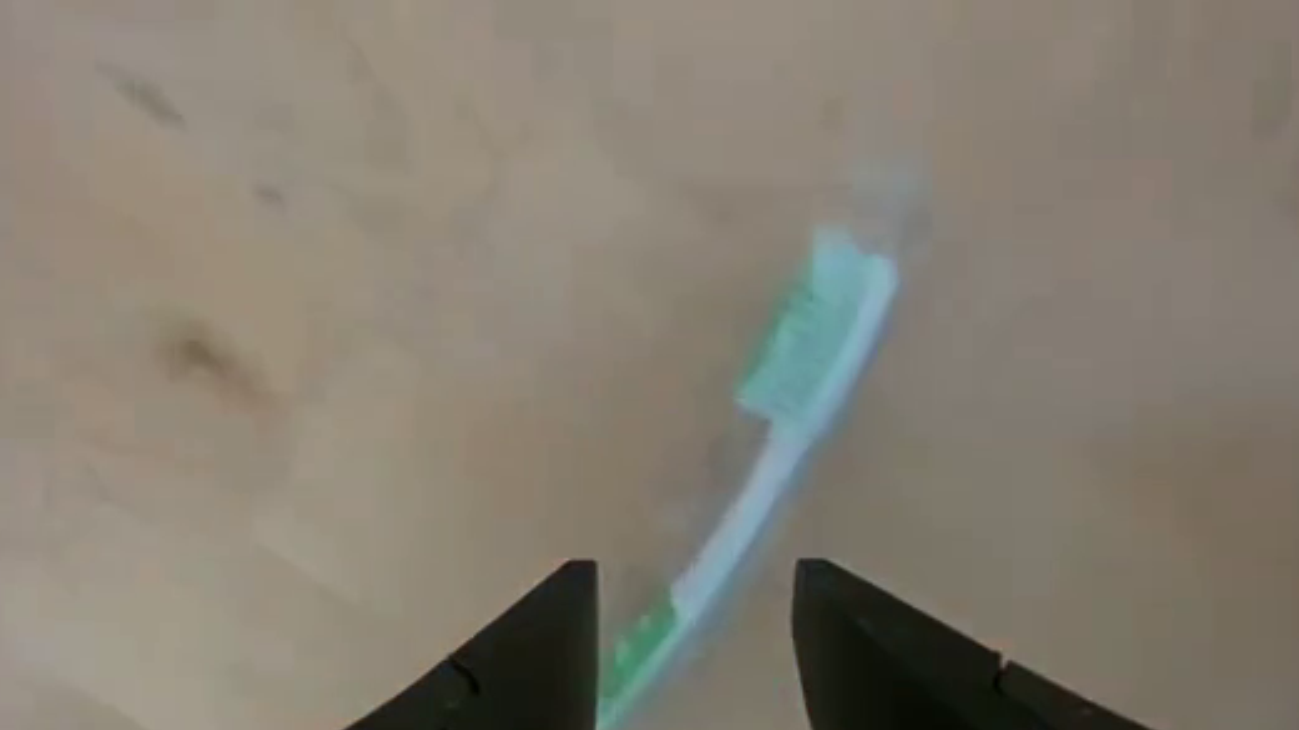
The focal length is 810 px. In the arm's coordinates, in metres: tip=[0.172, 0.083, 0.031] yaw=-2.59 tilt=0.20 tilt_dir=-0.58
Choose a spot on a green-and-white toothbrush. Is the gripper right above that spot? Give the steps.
Green-and-white toothbrush: at (784, 449)
Where the gripper would land: (693, 507)
Error right in the picture ≈ 0.017 m
Error up in the picture ≈ 0.012 m
Picture right, in the arm's axes = (cos(yaw), sin(yaw)) = (cos(-2.59), sin(-2.59)) = (-0.852, -0.524)
Picture up, in the arm's axes = (-sin(yaw), cos(yaw)) = (0.524, -0.852)
Move = error right * picture right + error up * picture up = 0.017 * (-0.852, -0.524) + 0.012 * (0.524, -0.852) = (-0.008, -0.019) m
Goal = tip + move = (0.172, 0.083) + (-0.008, -0.019) = (0.164, 0.064) m
Length of the move = sqrt((-0.008)^2 + (-0.019)^2) = 0.021 m
Lined up (within 0.02 m)? 0.021 >= 0.02, so no
